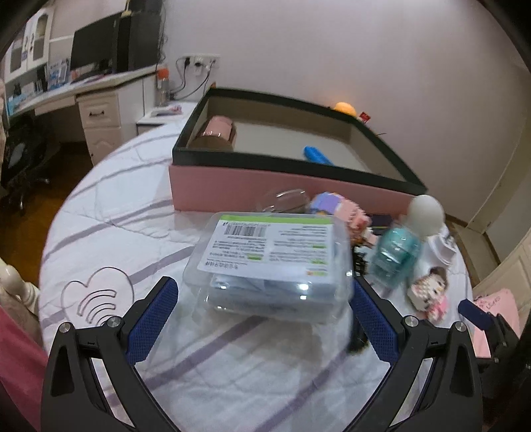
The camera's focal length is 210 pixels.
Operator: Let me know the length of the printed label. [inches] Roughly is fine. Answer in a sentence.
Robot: The true length of the printed label, not its pixel size, is 3 in.
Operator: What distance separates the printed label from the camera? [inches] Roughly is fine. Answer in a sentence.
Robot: The camera depth at the printed label is 4 in.
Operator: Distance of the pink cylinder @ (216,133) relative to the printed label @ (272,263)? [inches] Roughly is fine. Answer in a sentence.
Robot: A string stretched from the printed label to the pink cylinder would measure 6 in.
